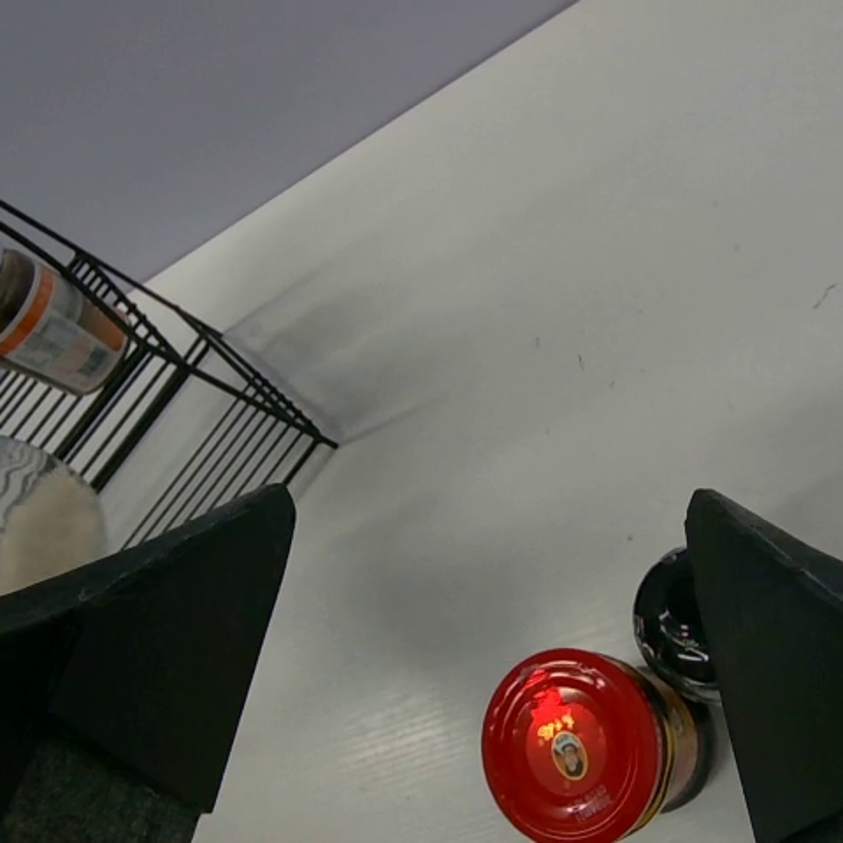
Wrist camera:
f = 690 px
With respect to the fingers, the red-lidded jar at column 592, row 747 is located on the right.
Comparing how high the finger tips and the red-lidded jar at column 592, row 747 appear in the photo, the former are higher.
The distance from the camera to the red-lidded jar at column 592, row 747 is 23.5 cm.
